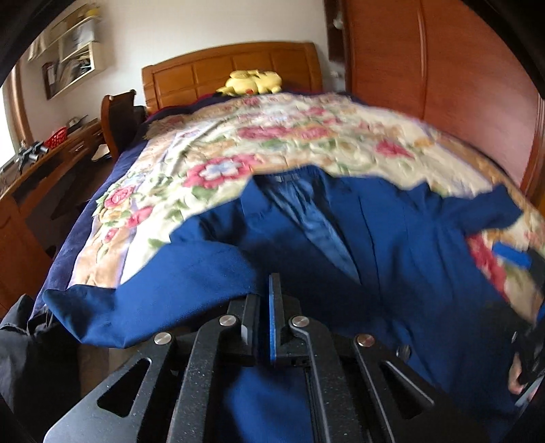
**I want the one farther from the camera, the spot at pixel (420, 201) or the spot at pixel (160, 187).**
spot at pixel (160, 187)

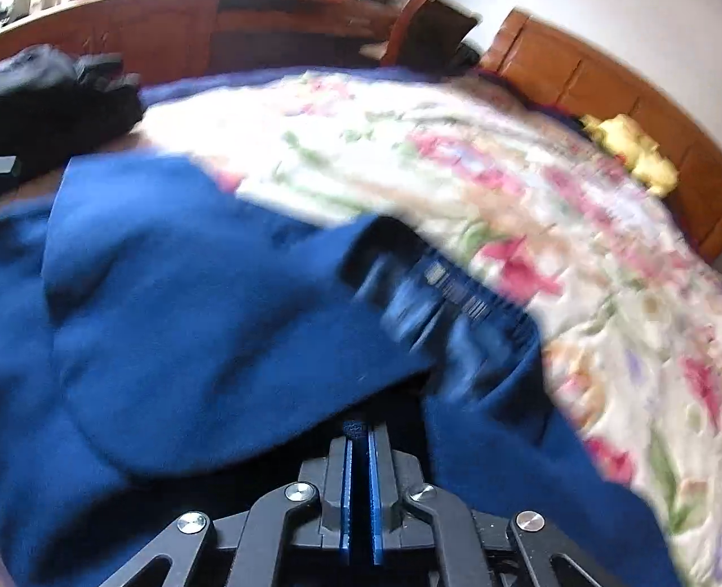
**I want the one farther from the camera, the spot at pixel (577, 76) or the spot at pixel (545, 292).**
spot at pixel (577, 76)

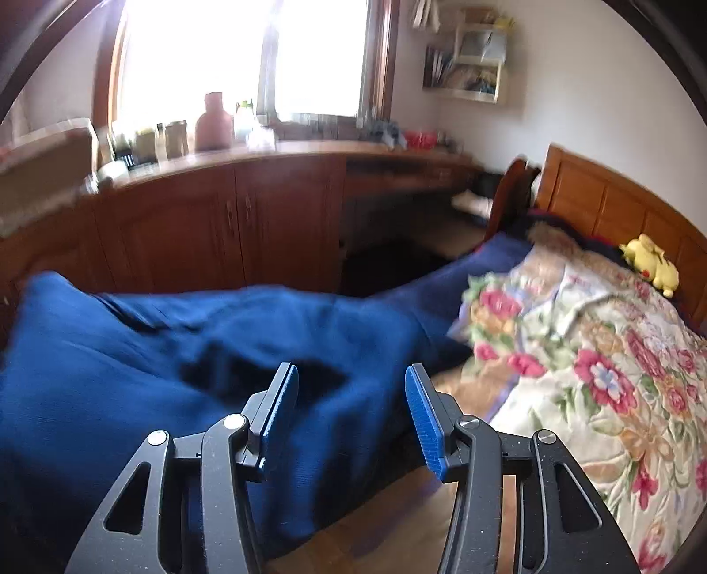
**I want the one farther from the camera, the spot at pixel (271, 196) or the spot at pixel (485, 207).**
spot at pixel (485, 207)

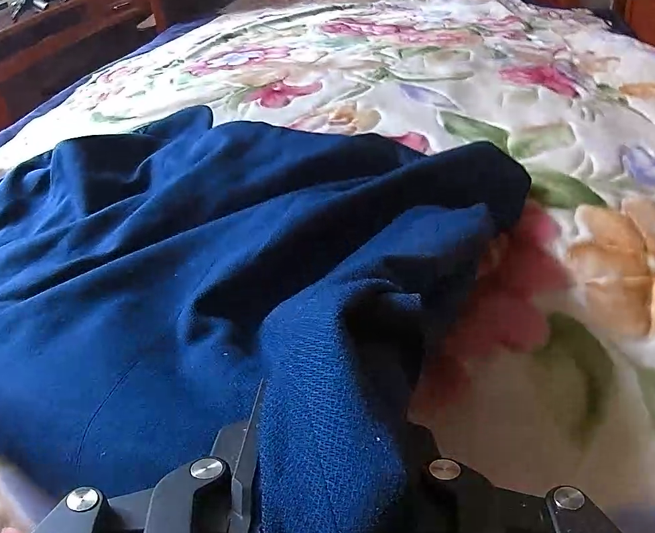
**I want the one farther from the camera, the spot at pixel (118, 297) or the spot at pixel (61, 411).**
spot at pixel (118, 297)

